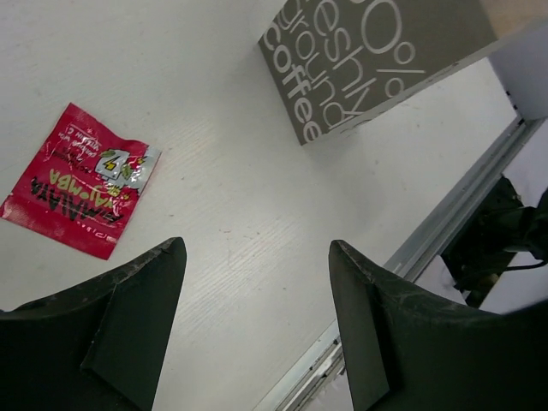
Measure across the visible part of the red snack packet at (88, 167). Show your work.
True span ≈ 10.2 cm
Edges: (51, 237), (109, 130)
Span in the image = sqrt((109 - 51)^2 + (237 - 130)^2) = 122 px
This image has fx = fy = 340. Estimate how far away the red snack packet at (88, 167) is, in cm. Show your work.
Depth = focal length * true span / span in the image = 340 * 10.2 / 122 = 28.4 cm
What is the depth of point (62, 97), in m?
0.290
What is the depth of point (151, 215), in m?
0.310
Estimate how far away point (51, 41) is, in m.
0.291
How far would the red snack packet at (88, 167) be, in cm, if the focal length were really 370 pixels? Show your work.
Depth = focal length * true span / span in the image = 370 * 10.2 / 122 = 30.9 cm
